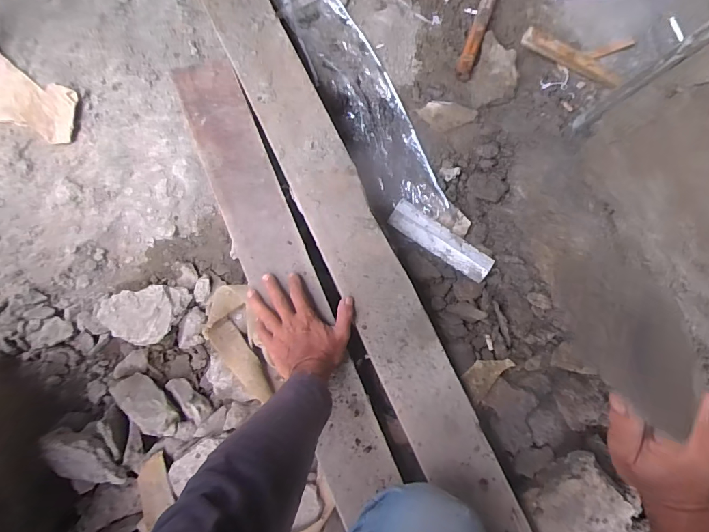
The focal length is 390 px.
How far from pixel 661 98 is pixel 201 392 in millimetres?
805

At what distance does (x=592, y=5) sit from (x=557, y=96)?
0.204 m

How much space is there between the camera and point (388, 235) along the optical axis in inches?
30.83

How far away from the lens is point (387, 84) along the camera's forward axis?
78.4 centimetres

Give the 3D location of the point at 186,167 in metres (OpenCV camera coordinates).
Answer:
(-0.327, -0.192, 0.769)

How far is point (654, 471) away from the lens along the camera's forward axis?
0.321 meters

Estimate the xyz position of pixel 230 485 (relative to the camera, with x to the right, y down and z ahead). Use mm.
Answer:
(-103, 182, 322)

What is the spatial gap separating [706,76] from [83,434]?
3.248 feet

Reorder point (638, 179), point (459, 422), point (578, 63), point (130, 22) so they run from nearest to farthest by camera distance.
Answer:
1. point (638, 179)
2. point (459, 422)
3. point (578, 63)
4. point (130, 22)

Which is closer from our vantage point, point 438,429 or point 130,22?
point 438,429

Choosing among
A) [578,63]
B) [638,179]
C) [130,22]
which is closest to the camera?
[638,179]

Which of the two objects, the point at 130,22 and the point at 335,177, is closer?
the point at 335,177

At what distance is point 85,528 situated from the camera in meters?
0.678

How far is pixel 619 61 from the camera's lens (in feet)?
2.436

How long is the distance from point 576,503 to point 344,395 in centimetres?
41.4

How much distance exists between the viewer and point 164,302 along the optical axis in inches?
29.13

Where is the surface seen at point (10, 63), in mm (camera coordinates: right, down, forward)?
(-674, -397, 774)

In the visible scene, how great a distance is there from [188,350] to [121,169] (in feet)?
1.242

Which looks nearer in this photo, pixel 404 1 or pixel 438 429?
pixel 438 429

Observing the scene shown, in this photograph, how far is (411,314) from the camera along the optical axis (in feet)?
2.089

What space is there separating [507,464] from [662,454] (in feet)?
1.337

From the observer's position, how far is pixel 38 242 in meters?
0.795

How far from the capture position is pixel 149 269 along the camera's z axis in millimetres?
770
